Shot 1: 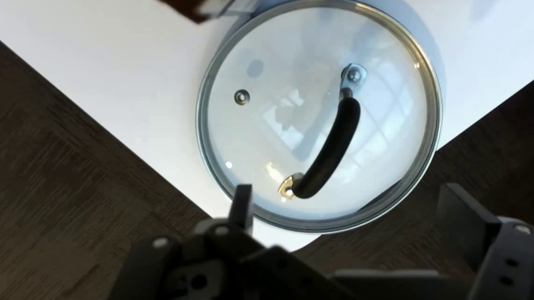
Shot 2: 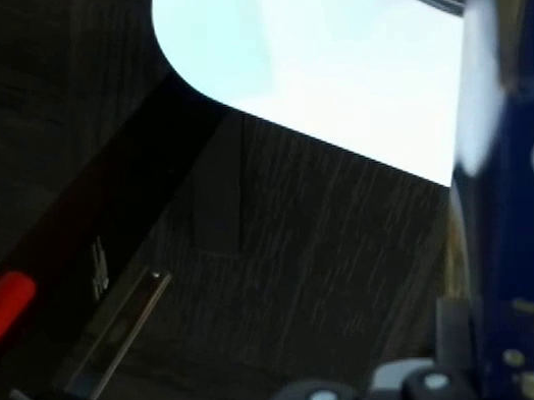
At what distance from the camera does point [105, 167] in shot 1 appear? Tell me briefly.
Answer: About 97.6 centimetres.
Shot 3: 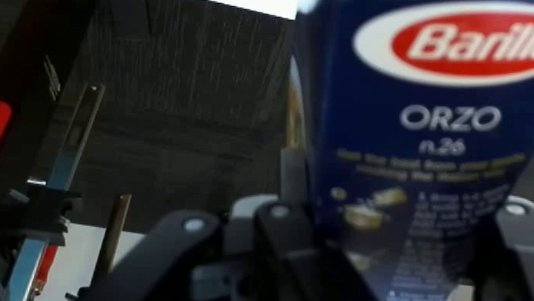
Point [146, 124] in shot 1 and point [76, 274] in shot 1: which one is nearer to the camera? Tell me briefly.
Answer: Going with point [146, 124] in shot 1.
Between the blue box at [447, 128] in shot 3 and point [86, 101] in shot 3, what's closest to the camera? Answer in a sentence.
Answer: It's the blue box at [447, 128] in shot 3.
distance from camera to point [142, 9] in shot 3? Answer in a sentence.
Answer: I'd say 113.8 centimetres.
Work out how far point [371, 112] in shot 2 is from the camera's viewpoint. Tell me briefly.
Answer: 36.7 centimetres, roughly.
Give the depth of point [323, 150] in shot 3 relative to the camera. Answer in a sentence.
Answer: Its depth is about 9.4 centimetres.
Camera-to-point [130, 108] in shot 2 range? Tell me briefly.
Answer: About 118.8 centimetres from the camera.
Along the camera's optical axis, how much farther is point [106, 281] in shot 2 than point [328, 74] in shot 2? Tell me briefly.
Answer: Roughly 35.0 centimetres.
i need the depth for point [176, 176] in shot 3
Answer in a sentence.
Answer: Point [176, 176] in shot 3 sits about 170.9 centimetres away.
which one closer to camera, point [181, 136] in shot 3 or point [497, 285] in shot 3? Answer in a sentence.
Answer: Point [497, 285] in shot 3 is closer to the camera.
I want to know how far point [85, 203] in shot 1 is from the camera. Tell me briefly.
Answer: Estimated at 102.1 centimetres.
